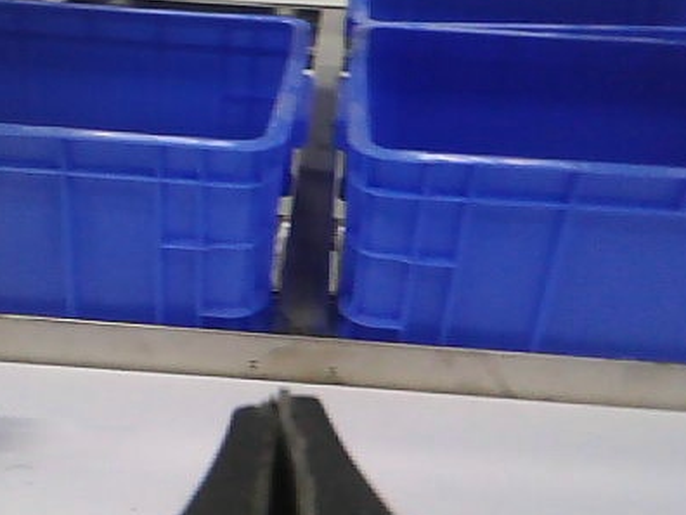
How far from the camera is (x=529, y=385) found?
2.029ft

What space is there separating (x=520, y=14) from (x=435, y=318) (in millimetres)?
632

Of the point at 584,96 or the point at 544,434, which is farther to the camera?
the point at 584,96

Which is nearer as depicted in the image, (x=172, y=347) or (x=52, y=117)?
(x=172, y=347)

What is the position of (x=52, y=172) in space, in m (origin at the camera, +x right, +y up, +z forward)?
(-0.191, 0.056, 0.547)

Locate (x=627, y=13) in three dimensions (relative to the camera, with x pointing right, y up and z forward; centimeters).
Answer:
(35.5, 30.7, 110.6)

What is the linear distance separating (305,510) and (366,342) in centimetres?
52.5

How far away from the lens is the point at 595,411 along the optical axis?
612 millimetres

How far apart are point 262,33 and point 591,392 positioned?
0.439m

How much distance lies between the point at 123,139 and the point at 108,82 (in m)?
0.325

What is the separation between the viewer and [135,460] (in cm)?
51.2

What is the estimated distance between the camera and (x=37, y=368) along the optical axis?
60.3 cm

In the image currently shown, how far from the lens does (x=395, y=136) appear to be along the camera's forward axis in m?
0.854

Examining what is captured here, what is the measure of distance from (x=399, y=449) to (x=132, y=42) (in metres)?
0.485

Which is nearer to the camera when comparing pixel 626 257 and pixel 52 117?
pixel 626 257

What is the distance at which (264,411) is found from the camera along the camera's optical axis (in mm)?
108

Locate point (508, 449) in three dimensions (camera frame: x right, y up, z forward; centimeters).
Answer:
(10.4, -12.2, 56.1)

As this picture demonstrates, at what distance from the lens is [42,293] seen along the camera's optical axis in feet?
1.967

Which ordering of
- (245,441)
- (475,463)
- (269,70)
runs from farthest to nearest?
1. (269,70)
2. (475,463)
3. (245,441)

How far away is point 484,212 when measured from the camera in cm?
56.3

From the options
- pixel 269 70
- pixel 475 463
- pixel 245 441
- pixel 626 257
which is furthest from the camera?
pixel 269 70

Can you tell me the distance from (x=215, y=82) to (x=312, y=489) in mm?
777

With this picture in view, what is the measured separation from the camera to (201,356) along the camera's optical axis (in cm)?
60.8
